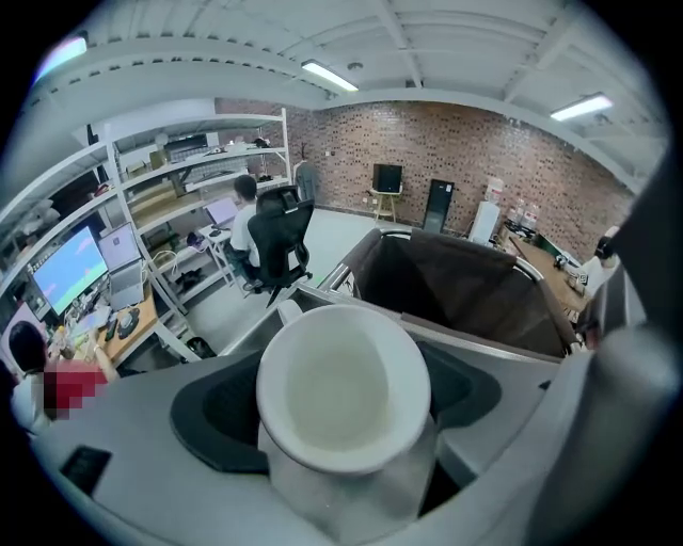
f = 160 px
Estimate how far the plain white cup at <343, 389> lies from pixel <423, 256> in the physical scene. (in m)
around 0.39 m
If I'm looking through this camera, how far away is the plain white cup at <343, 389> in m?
around 0.10 m
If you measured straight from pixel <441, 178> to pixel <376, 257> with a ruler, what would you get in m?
around 3.18 m
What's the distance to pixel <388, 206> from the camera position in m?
around 3.16 m
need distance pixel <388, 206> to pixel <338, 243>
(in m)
around 1.46 m
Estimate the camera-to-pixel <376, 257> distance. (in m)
around 0.40 m
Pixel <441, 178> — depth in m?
around 2.48 m
